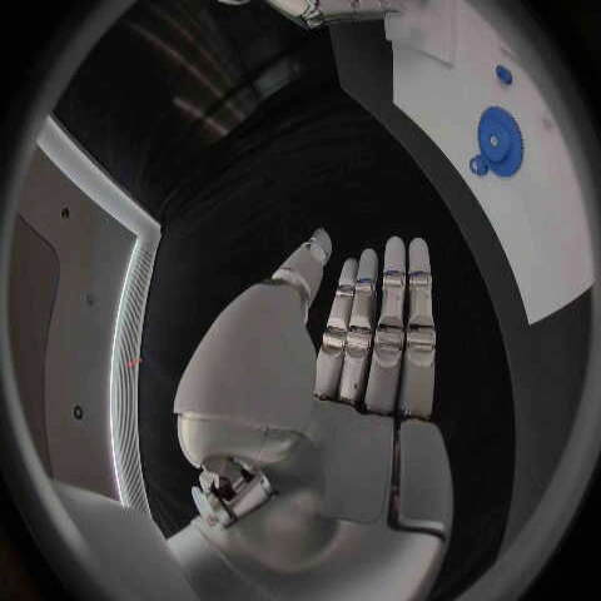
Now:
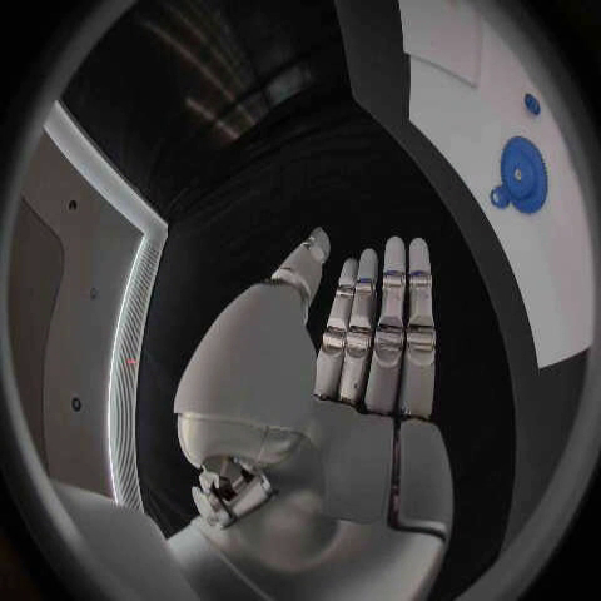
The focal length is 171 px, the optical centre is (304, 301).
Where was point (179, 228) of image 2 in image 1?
[172, 227]
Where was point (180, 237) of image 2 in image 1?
[174, 236]
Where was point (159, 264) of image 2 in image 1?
[154, 265]
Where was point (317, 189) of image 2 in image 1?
[308, 180]
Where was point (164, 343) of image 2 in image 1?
[163, 344]
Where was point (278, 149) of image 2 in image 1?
[269, 143]
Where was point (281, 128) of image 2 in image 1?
[270, 122]
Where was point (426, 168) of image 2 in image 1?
[413, 151]
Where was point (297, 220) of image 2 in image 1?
[290, 212]
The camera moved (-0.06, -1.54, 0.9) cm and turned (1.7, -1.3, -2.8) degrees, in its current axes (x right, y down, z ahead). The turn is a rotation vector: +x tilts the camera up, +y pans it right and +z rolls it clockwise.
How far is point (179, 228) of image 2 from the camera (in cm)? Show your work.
Same point in image 1: (172, 227)
Lens distortion: too large to triangulate
Estimated depth ~ 115.3 cm
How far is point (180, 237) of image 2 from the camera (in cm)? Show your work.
Same point in image 1: (174, 236)
Lens distortion: too large to triangulate
Estimated depth ~ 110.6 cm
